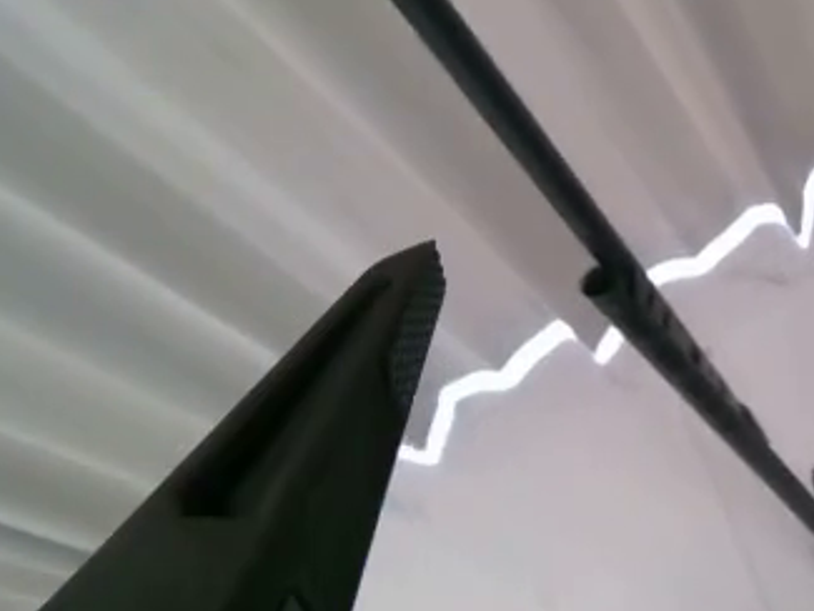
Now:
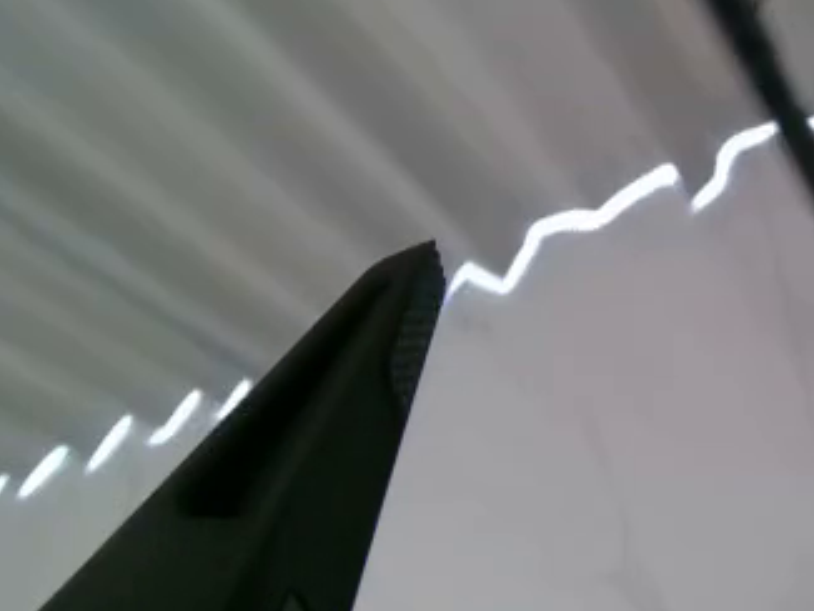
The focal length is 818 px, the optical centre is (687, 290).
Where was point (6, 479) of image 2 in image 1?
out of view
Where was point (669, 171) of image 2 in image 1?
[563, 327]
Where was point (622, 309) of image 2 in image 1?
[548, 474]
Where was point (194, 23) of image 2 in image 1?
[86, 291]
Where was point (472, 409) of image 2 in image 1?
[418, 596]
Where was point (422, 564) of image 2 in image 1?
out of view
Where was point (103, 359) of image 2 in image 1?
out of view
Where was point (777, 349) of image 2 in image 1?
[702, 500]
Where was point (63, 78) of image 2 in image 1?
out of view
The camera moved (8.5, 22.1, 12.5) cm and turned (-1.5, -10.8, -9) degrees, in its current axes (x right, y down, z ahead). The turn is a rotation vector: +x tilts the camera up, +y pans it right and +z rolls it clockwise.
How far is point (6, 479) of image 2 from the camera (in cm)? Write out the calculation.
In image 1: out of view, so can't triangulate
Depth by eye ≈ 169.3 cm
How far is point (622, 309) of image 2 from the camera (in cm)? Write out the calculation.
In image 1: (548, 474)
Lens distortion: small
Corrected for the turn = (548, 474) rotated by (1.5, 10.8, 9) degrees = (678, 437)
Shift in y = 437 - 309 = 128 px
Pixels from centre = 437 - 290 = 147 px
Depth = (focal length × move down - pixels from centre × move ahead) / shift = (818 × 22.1 - 147 × 12.5) / 128 = (18077.8 - 1837.5) / 128 = 16240.3 / 128 = 126.9 cm
